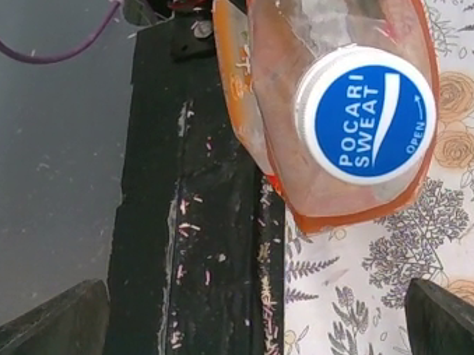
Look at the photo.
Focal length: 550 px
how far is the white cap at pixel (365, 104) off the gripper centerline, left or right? right 2.4 cm
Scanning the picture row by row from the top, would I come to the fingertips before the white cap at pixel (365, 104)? no
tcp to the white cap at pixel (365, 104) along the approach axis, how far 1.4 cm
